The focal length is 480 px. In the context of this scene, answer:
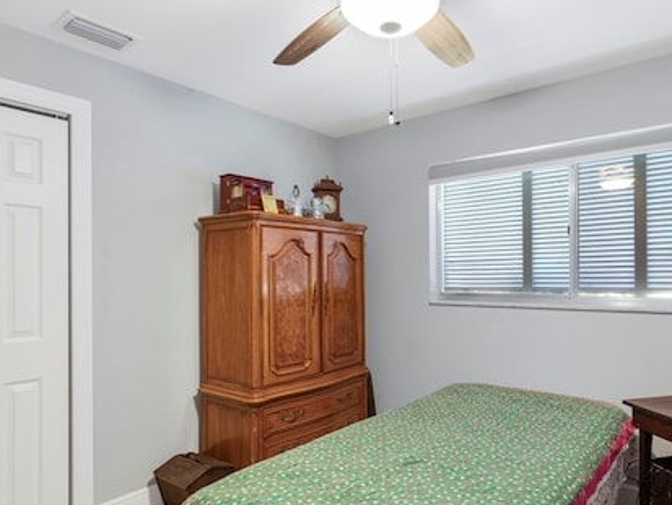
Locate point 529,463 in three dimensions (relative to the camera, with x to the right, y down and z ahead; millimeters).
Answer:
(710, 771, 1664)

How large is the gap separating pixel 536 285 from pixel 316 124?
2054mm

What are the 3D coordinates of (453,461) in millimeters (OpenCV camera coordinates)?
(439, 779, 1720)

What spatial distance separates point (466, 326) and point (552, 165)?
48.0 inches

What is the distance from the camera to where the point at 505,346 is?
310cm

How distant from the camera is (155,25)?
2.38 meters

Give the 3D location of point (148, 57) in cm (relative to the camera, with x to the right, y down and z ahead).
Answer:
(-99, -104, 273)

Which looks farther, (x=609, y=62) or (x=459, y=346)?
(x=459, y=346)

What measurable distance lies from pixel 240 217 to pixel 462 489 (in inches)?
77.8

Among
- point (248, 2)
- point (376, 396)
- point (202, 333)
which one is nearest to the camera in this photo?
point (248, 2)

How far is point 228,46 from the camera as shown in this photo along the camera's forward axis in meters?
2.56

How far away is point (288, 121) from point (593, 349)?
2.66 meters

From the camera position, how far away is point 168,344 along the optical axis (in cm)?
298

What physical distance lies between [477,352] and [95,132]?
8.75ft

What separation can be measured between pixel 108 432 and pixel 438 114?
2916mm

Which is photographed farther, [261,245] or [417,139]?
[417,139]

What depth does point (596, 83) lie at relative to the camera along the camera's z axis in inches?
108

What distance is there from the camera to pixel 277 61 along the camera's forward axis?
2180mm

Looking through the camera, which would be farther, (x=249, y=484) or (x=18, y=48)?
(x=18, y=48)

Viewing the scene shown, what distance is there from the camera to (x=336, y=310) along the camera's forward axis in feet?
11.2

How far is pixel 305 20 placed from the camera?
2274 mm

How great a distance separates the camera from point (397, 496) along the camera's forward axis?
1467mm

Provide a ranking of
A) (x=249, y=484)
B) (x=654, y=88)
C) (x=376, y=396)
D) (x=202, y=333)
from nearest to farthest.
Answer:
(x=249, y=484)
(x=654, y=88)
(x=202, y=333)
(x=376, y=396)
